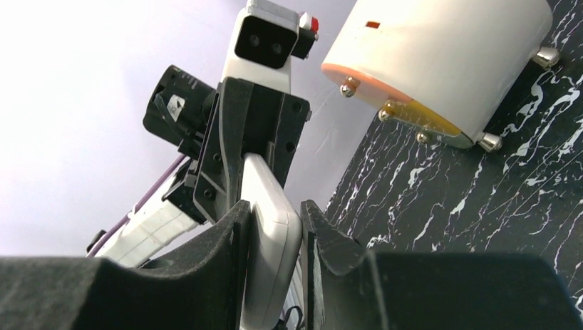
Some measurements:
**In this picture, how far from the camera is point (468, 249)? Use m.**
0.402 m

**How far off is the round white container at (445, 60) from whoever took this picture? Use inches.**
13.3 in

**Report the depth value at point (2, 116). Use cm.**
65.6 cm

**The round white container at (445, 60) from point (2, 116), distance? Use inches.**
33.4 in

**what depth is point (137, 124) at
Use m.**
0.709 m

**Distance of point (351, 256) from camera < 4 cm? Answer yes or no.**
no

